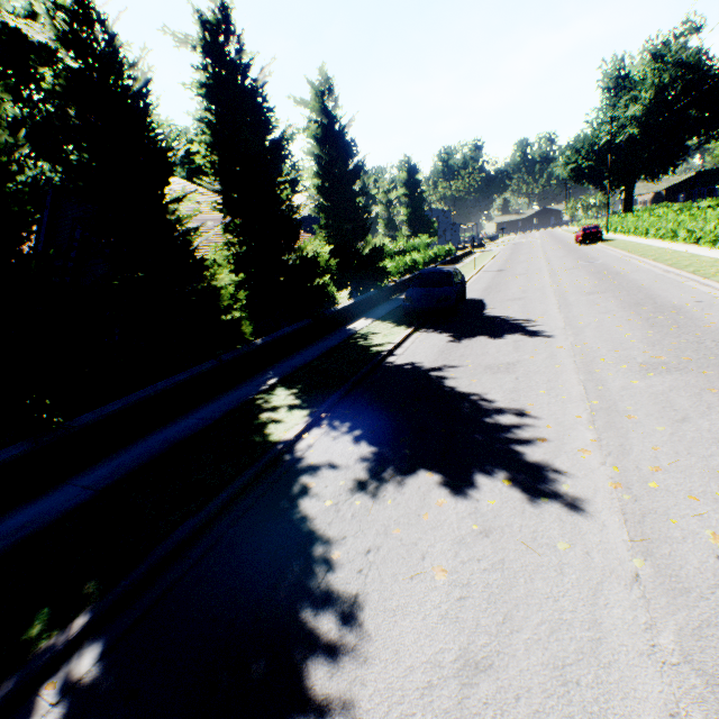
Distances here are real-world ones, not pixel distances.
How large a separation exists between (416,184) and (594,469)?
61155mm

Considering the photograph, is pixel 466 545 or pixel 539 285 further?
pixel 539 285

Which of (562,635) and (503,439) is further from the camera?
(503,439)

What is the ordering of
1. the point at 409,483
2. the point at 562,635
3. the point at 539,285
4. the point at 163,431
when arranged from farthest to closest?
the point at 539,285, the point at 163,431, the point at 409,483, the point at 562,635

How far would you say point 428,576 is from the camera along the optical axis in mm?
3229

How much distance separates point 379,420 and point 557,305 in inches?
372

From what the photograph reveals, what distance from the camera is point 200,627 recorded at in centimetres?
312

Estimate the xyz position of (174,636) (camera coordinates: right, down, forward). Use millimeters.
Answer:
(-1586, 2377, 3086)

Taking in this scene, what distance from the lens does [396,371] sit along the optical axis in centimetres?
862

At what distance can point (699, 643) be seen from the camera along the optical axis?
2430 millimetres

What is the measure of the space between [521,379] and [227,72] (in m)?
11.6

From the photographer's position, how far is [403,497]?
4.30 metres

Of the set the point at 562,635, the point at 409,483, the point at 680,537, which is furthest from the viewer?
the point at 409,483

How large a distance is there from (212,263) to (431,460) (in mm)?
11380

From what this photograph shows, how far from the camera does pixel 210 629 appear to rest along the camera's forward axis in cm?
309

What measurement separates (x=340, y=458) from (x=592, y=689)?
3.57 meters

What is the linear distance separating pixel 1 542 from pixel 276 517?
3.55 metres

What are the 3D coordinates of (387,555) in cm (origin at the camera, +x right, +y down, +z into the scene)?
(27, 192, 353)

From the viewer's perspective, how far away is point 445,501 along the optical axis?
161 inches

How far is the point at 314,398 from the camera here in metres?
7.49

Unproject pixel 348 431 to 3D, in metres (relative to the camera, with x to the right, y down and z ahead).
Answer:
(-0.18, 1.23, 6.09)

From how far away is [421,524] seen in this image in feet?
12.6

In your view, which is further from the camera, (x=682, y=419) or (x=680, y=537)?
(x=682, y=419)
